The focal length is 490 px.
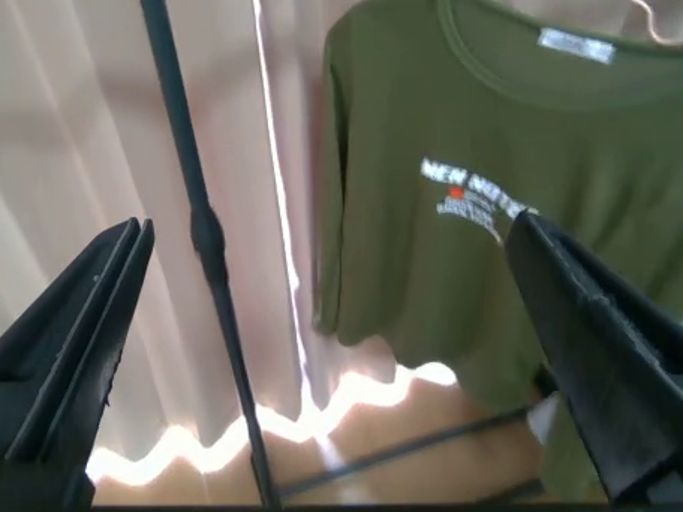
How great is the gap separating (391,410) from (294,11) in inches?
36.76

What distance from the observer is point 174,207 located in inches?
27.07

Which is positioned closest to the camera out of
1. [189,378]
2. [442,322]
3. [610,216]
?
[610,216]

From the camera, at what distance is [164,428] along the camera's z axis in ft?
3.337

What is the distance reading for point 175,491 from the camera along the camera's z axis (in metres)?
1.055

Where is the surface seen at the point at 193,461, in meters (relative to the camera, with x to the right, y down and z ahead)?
(-0.343, 0.479, 1.089)

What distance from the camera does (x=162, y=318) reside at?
2.634ft

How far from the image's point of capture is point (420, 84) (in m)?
0.459

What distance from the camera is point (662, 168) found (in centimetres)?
39.7

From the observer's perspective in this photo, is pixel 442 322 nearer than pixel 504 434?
Yes

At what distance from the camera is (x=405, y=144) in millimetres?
500

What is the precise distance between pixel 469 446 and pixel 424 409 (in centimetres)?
12.8

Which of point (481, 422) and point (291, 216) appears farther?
point (481, 422)

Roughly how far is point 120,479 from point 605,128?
1138 mm

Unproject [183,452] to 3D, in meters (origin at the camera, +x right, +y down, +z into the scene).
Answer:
(-0.364, 0.454, 1.078)

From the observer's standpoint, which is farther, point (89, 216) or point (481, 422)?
point (481, 422)

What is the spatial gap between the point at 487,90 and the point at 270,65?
288 mm

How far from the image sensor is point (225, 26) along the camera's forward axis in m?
0.553

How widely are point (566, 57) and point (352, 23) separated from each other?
0.188m

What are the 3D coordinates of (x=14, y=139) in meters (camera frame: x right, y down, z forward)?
(-0.405, -0.144, 0.556)

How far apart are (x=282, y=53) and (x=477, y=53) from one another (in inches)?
10.54

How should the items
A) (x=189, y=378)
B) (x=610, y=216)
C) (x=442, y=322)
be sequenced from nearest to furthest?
(x=610, y=216), (x=442, y=322), (x=189, y=378)

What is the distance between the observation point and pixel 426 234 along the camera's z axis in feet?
1.829
